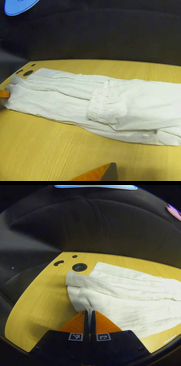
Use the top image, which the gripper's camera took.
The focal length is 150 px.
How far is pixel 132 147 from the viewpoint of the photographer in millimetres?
242

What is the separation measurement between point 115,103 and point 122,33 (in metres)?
0.310

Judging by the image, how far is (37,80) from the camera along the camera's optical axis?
56.8 centimetres

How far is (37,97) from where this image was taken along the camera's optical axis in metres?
0.461

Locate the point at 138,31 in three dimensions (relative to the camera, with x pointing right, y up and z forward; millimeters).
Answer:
(143, 235, 436)

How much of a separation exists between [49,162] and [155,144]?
0.726 ft

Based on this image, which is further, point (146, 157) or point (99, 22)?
point (99, 22)

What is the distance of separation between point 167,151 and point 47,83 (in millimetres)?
456

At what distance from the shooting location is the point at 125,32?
46.1 centimetres

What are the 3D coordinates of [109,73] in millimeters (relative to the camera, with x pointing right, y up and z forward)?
(67, 70, 511)

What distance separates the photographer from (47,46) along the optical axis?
66.2 cm

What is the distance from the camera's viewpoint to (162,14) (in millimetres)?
348

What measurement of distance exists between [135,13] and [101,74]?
266 mm

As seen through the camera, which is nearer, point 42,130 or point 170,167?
point 170,167

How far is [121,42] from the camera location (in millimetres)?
505

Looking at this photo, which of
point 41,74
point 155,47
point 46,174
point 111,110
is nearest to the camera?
point 46,174

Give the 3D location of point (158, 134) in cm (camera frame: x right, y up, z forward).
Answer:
(12.1, -9.2, 22.9)

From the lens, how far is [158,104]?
27.3 cm

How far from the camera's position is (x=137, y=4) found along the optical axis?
1.178 feet

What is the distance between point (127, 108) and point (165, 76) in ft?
0.807

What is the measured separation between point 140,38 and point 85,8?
0.799ft

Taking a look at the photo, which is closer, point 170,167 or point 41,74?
point 170,167

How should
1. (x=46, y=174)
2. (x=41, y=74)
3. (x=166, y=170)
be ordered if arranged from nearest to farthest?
(x=166, y=170), (x=46, y=174), (x=41, y=74)
